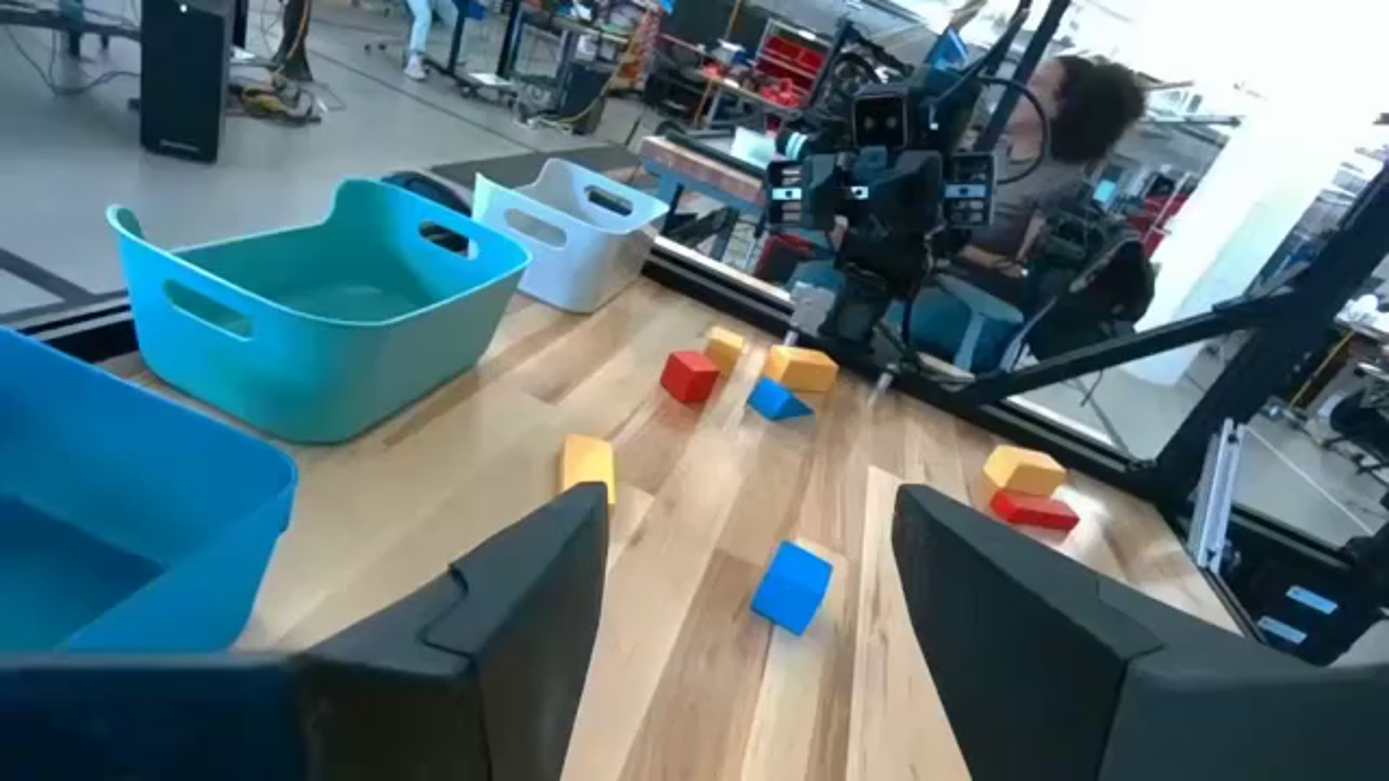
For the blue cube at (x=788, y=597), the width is 3 cm.
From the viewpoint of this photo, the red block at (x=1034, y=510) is 57 cm away.
